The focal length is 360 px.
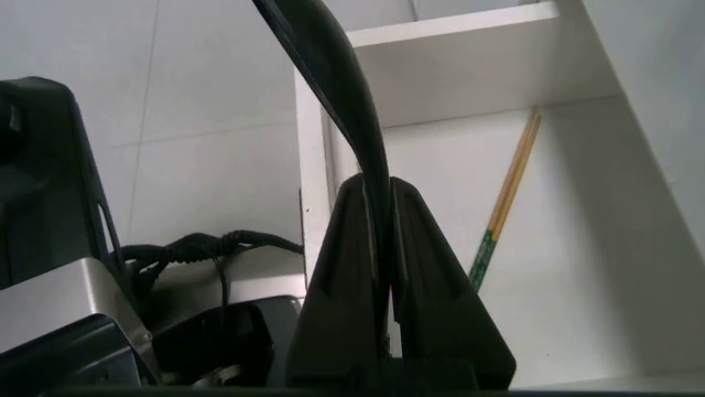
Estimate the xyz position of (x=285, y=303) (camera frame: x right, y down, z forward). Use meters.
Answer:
(-0.103, 0.168, 0.569)

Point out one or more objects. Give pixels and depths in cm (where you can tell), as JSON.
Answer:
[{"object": "spoon", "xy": [329, 76]}, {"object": "drawer", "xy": [463, 44], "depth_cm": 31.6}]

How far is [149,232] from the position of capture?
0.873 m

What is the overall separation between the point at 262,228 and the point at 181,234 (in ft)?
0.669

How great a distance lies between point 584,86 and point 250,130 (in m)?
0.739

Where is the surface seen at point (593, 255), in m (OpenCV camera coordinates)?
(0.243, 0.059, 0.363)

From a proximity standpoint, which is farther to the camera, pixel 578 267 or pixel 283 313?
pixel 283 313

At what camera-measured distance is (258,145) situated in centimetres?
90.2

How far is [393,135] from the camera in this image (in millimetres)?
420

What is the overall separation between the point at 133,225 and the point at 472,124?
0.830 m

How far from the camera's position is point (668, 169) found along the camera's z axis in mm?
202

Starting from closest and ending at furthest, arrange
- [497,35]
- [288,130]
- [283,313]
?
[497,35] → [283,313] → [288,130]

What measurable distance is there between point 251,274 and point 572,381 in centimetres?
45.5

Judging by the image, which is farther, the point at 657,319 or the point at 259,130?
the point at 259,130

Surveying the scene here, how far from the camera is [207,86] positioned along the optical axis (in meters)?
0.995

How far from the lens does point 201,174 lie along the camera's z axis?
0.900 meters

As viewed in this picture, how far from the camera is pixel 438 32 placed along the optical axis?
30.6cm

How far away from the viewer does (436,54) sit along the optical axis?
0.323 meters
